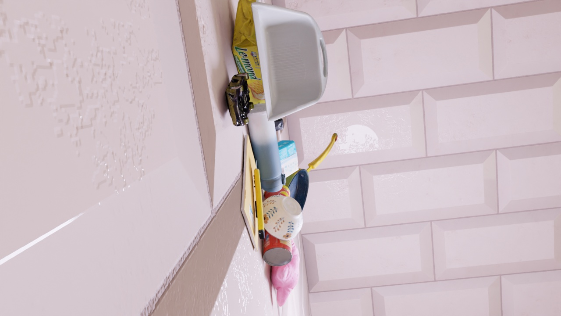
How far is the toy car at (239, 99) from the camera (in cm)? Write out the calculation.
Edge pixels: (233, 75), (244, 125)
Actual span across the view ≈ 9.2 cm
Span in pixels = sqrt((244 - 233)^2 + (125 - 75)^2) = 51 px
Focal length ≈ 400 px
Depth = focal length * actual span / span in pixels = 400 * 9.2 / 51 = 72.2 cm
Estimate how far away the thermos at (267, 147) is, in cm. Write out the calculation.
Edge pixels: (258, 103), (273, 192)
Actual span across the view ≈ 21.7 cm
Span in pixels = sqrt((273 - 258)^2 + (192 - 103)^2) = 90 px
Depth = focal length * actual span / span in pixels = 400 * 21.7 / 90 = 96.4 cm
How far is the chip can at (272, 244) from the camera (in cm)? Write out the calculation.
Edge pixels: (282, 186), (281, 265)
Actual span across the view ≈ 19.9 cm
Span in pixels = sqrt((282 - 281)^2 + (265 - 186)^2) = 79 px
Depth = focal length * actual span / span in pixels = 400 * 19.9 / 79 = 100.8 cm
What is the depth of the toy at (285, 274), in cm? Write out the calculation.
Edge pixels: (292, 241), (279, 306)
Actual span across the view ≈ 17.5 cm
Span in pixels = sqrt((292 - 279)^2 + (306 - 241)^2) = 66 px
Depth = focal length * actual span / span in pixels = 400 * 17.5 / 66 = 106.1 cm
